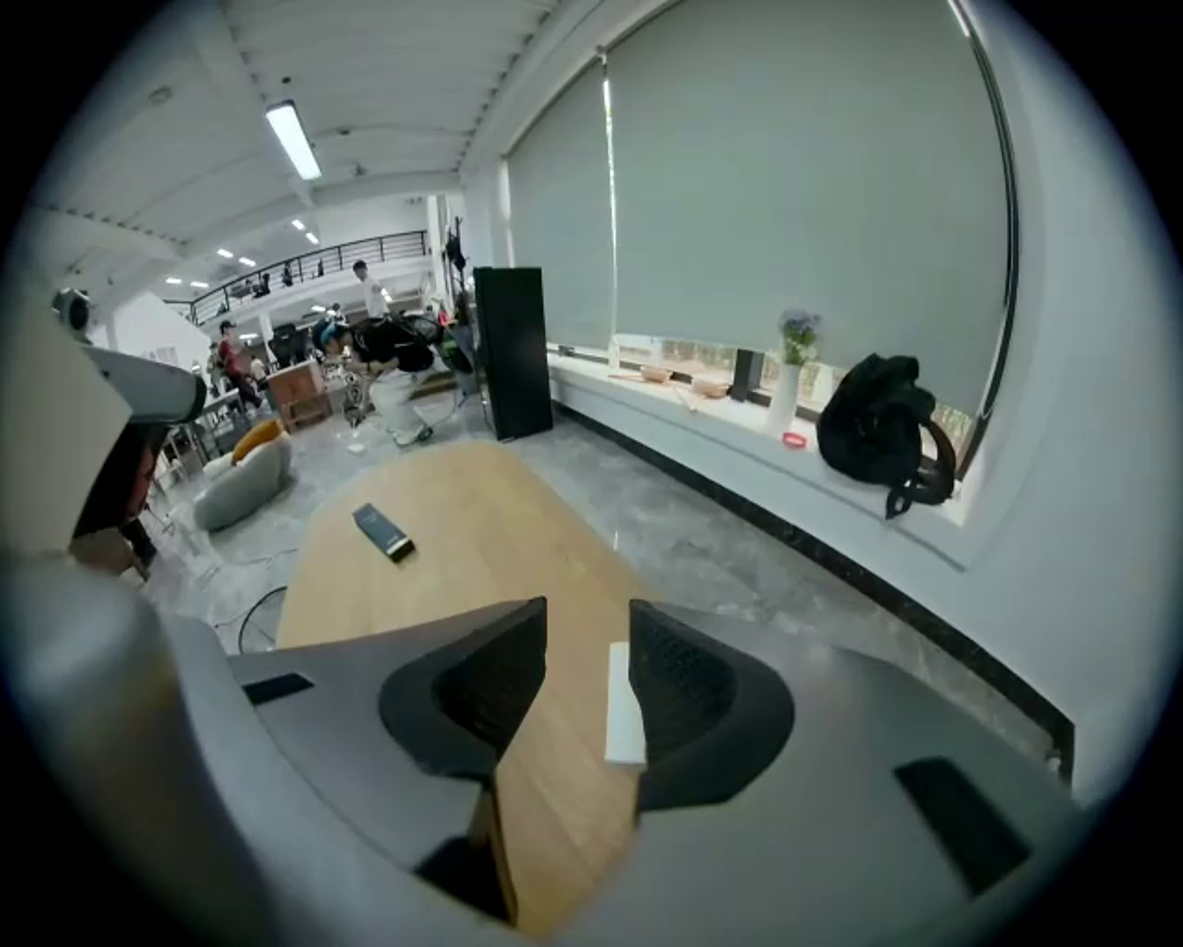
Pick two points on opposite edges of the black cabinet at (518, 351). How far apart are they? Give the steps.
True span: about 41.3 cm
Edges: (476, 355), (547, 349)
Span in the image = sqrt((547 - 476)^2 + (355 - 349)^2) = 71 px
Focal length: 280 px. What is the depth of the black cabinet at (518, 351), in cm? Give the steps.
Distance from the camera = focal length * true span / span in the image = 280 * 41.3 / 71 = 162.9 cm
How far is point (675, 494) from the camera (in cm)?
120.6
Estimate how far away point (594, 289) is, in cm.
161.0
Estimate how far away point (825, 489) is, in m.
0.71
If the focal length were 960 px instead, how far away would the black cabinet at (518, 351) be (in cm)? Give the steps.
Distance from the camera = focal length * true span / span in the image = 960 * 41.3 / 71 = 558.4 cm
